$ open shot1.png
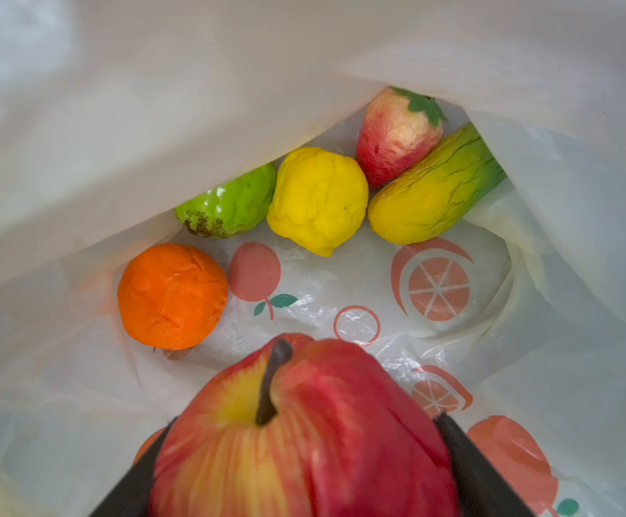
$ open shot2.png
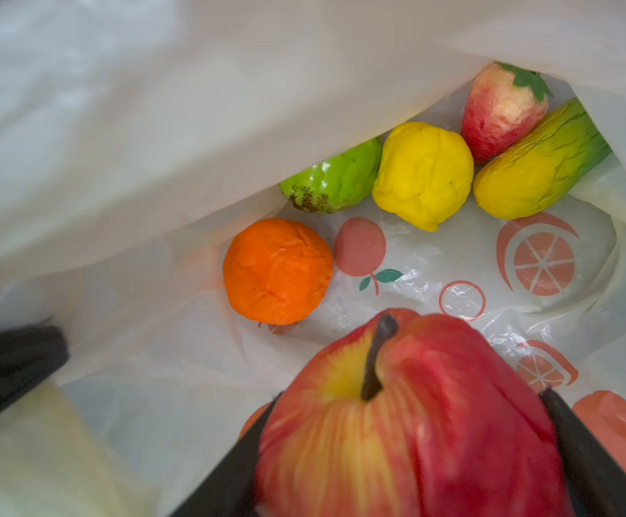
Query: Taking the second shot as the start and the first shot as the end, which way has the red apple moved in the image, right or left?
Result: left
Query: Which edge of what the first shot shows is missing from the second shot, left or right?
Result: right
